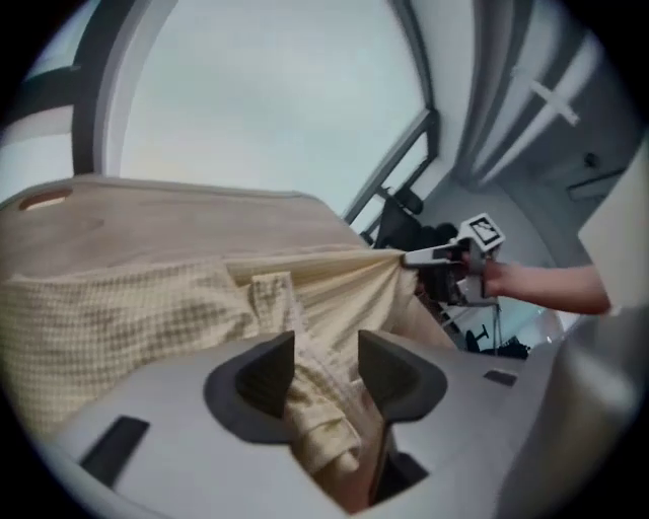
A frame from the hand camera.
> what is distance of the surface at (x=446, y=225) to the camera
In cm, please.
approx. 120.2 cm
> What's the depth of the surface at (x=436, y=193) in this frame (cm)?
approx. 184.6 cm
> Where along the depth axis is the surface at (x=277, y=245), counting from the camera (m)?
approx. 0.230 m
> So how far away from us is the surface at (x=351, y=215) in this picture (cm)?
approx. 149.3 cm
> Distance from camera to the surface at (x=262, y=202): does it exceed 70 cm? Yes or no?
no
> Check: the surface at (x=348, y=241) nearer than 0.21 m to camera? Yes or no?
no
